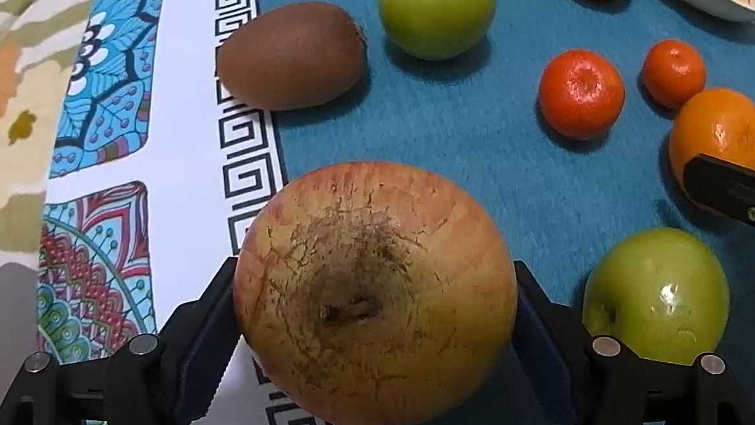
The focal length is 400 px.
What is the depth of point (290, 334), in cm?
7.8
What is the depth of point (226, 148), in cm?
16.7
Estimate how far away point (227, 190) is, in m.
0.157
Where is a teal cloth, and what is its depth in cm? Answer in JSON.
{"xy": [478, 152], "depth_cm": 16.3}
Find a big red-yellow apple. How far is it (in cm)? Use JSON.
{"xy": [376, 303], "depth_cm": 7.8}
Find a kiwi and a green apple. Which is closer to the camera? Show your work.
Kiwi: pixel (291, 64), depth ≈ 15.3 cm
Green apple: pixel (657, 296), depth ≈ 8.6 cm
Depths: 8.6 < 15.3
Answer: green apple
